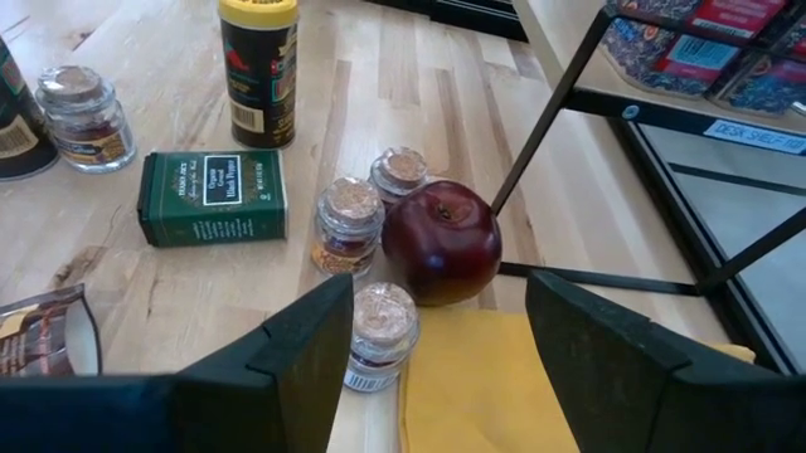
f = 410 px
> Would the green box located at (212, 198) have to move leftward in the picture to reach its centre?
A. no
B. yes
A.
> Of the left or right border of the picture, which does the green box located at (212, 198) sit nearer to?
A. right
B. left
B.
